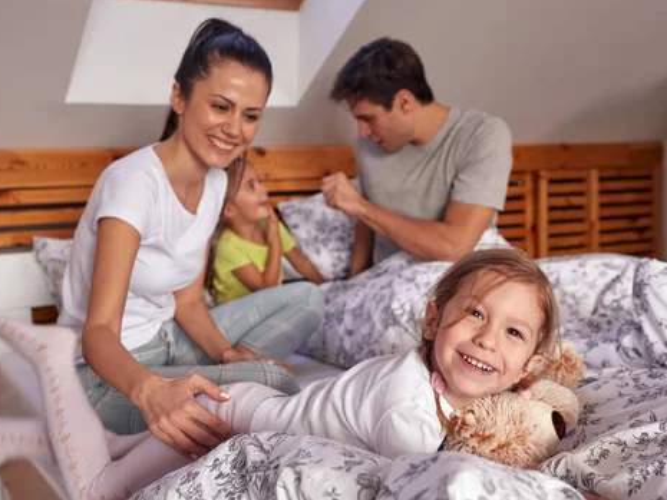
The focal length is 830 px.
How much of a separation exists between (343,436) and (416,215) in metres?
1.16

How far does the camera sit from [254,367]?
4.93ft

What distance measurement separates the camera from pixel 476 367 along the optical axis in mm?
1114

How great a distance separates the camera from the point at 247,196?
218 centimetres

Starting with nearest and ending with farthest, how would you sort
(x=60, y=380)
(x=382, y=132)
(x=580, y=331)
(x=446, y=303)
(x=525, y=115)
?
(x=446, y=303) → (x=60, y=380) → (x=580, y=331) → (x=382, y=132) → (x=525, y=115)

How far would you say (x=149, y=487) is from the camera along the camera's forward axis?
973mm

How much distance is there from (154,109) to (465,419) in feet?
5.17

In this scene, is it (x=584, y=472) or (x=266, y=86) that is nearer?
(x=584, y=472)

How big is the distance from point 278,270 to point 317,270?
260mm

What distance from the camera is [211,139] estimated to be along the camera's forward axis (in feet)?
5.06

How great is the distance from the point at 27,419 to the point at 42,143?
956 mm

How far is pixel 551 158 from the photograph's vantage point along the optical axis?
3.30 m

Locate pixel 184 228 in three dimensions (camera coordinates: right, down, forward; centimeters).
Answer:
(-29, -4, 160)

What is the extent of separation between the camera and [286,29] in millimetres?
2522

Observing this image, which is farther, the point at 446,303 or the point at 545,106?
the point at 545,106

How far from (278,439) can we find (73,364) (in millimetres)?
710

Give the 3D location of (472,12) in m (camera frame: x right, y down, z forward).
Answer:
(0.42, -0.71, 2.47)

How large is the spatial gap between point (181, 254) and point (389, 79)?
0.75m

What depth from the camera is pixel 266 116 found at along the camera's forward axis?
2.56 m

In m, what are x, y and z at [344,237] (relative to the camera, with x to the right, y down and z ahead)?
(0.03, -0.04, 2.49)

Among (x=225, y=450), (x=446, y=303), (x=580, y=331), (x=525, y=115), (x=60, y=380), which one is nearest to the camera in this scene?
(x=225, y=450)

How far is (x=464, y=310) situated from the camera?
1.15 metres

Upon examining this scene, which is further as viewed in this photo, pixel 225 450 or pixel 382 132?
pixel 382 132
